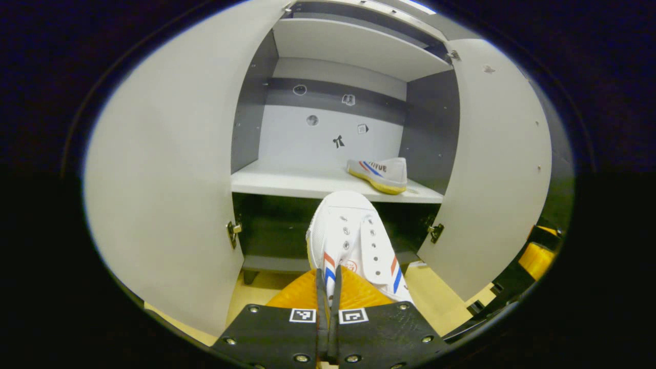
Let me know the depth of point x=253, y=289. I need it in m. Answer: 0.292m
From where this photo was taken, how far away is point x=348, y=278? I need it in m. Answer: 0.103m
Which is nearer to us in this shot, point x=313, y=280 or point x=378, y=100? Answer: point x=313, y=280
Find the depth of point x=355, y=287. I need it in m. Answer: 0.091m
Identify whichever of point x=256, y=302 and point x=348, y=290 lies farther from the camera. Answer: point x=256, y=302
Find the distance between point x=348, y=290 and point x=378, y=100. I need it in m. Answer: 0.487m
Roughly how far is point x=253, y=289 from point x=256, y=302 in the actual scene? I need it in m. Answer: 0.045m
